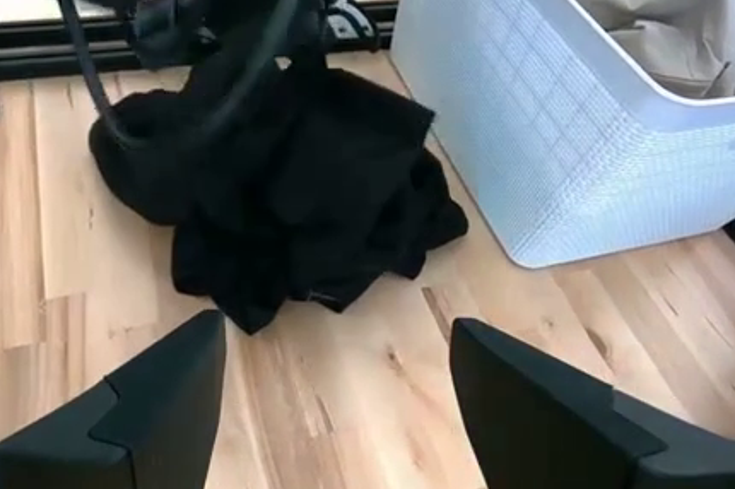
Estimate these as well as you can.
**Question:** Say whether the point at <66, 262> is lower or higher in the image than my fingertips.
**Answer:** higher

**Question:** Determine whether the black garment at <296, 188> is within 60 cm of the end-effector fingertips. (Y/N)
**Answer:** Y

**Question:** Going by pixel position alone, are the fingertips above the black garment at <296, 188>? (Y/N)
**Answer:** N

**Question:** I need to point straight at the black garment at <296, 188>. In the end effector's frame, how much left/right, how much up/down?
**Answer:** 0.6 cm to the left, 4.6 cm down

